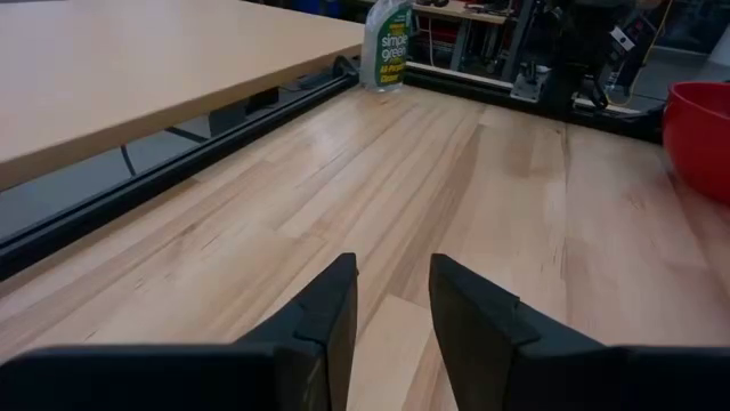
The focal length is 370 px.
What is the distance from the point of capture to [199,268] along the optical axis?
29.7cm

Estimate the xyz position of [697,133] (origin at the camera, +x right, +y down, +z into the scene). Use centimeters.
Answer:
(39.7, -9.2, 44.1)

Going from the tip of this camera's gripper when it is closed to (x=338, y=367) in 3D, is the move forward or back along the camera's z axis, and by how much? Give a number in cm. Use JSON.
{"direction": "back", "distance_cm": 4.0}

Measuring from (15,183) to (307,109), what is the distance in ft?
1.206

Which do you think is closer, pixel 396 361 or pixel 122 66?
pixel 396 361

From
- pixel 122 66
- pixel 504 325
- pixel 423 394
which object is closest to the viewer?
pixel 504 325

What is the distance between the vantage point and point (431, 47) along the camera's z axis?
3.362 metres

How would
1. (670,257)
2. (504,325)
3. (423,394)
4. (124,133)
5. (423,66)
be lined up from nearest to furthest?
(504,325), (423,394), (670,257), (124,133), (423,66)

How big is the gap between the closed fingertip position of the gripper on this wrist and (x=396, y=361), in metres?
0.162

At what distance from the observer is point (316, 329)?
0.063 m

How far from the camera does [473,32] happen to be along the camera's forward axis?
10.361 ft

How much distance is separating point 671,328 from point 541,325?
1.050ft

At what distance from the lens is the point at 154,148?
458 millimetres

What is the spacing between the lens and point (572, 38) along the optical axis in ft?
1.970

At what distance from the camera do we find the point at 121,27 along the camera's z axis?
2.526 feet

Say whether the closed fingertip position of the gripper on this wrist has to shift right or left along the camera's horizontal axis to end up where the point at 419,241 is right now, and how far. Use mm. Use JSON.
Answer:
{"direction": "right", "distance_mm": 38}

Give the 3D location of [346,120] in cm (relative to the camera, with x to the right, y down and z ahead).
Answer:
(-3.4, -13.7, 57.2)

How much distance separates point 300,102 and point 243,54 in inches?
8.25

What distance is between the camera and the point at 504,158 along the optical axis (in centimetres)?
51.7

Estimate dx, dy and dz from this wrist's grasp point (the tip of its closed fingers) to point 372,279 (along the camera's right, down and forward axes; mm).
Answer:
(-6, 39, 197)

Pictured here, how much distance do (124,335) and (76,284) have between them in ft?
0.225

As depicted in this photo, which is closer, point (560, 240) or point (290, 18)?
point (560, 240)

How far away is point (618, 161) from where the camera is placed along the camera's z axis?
0.546 meters

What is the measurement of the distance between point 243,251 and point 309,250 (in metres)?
0.056

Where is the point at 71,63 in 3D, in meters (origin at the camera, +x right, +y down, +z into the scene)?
(-0.455, -0.223, 0.560)

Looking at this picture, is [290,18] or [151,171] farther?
[290,18]

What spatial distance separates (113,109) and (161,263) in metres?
0.257
